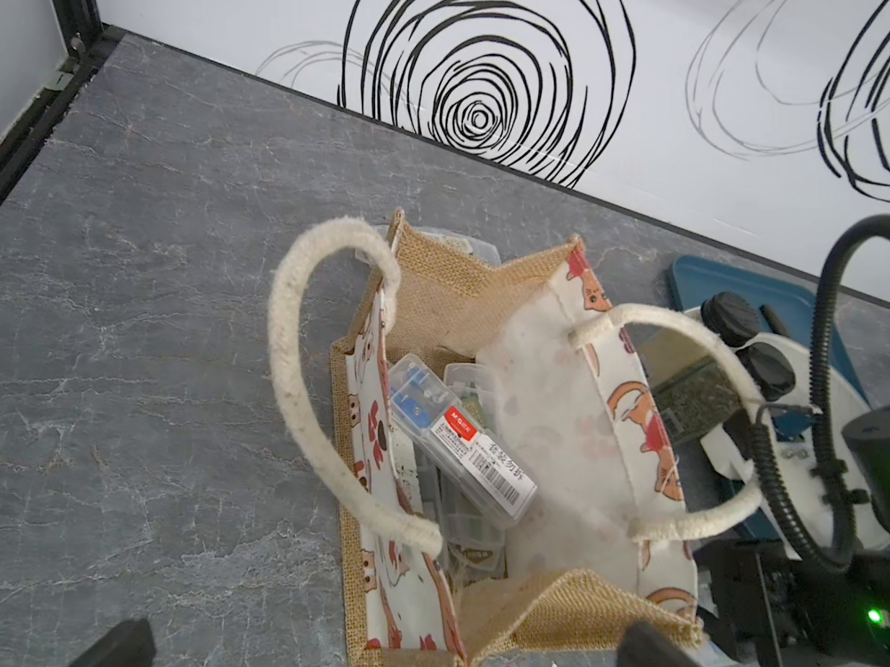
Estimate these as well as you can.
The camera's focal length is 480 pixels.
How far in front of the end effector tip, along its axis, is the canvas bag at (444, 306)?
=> approx. 23.1 cm
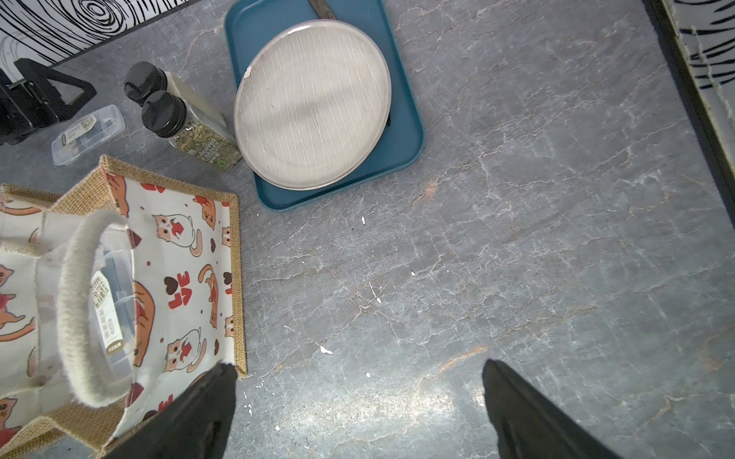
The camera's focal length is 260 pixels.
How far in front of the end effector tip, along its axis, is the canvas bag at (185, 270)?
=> approx. 14.1 cm
